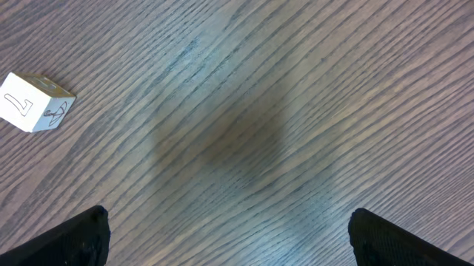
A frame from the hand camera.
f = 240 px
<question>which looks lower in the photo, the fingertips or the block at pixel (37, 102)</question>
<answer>In the photo, the fingertips appear lower than the block at pixel (37, 102).</answer>
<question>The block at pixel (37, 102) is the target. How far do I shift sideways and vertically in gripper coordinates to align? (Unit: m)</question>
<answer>The in-plane displacement from the gripper axis to the block at pixel (37, 102) amounts to 0.134m to the left and 0.023m up.</answer>
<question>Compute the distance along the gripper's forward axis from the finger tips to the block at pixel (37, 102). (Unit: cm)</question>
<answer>Something like 8.2cm.</answer>
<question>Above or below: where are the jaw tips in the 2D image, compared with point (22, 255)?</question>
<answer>In the 2D image, the jaw tips are above point (22, 255).</answer>
